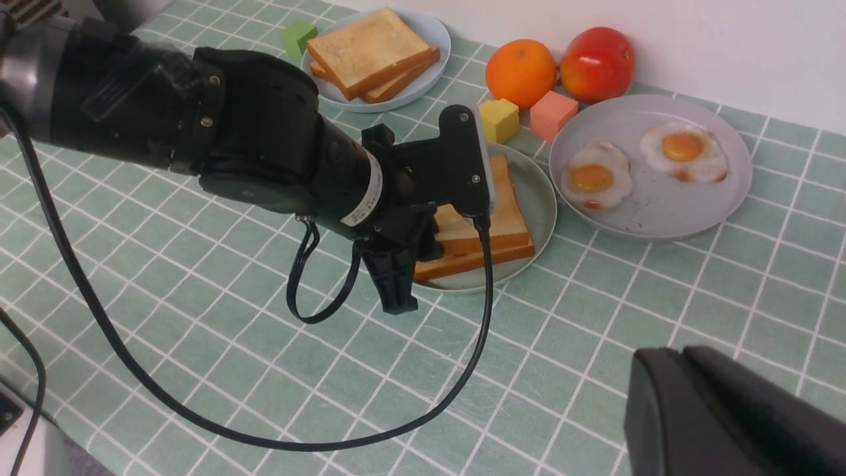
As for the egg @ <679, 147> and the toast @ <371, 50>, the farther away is the toast.
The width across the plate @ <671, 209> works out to seven inches.
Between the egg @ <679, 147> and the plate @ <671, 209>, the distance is three inches.
